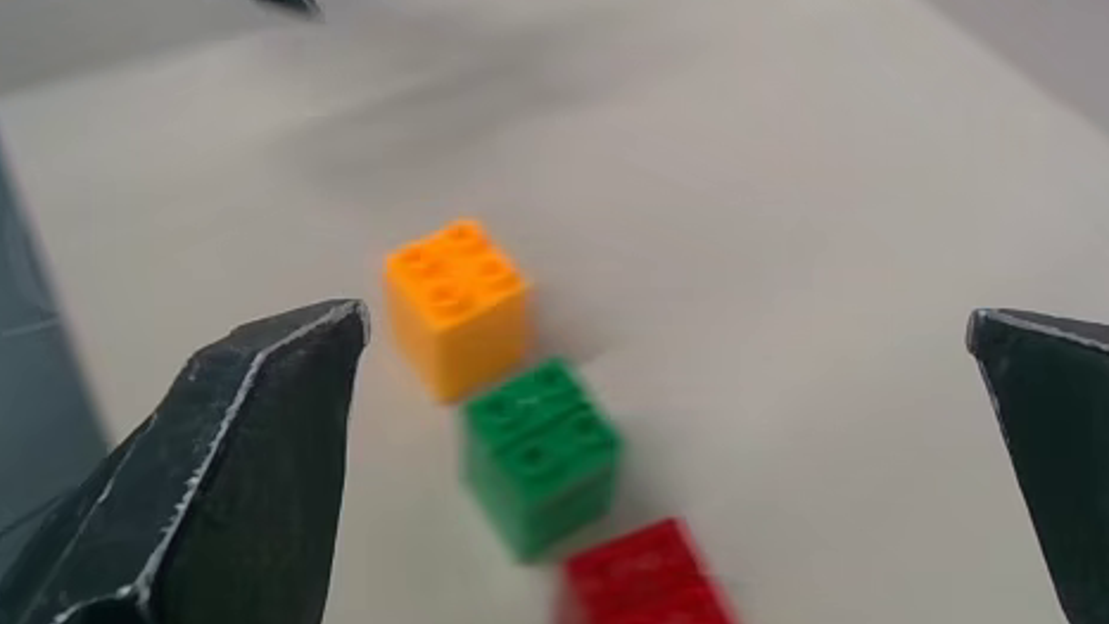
> Always grabbing the leftmost remaining item in view, which of the red cube seen at [644, 622] or the yellow-orange cube seen at [459, 300] gets picked second?
the red cube
> Which horizontal direction in the camera image points from the red cube seen at [644, 622] toward the yellow-orange cube seen at [459, 300]: left or right?
left
> Going from the top of the image toward the bottom, which do you get to later: the green cube seen at [540, 444] or the yellow-orange cube seen at [459, 300]?
the green cube
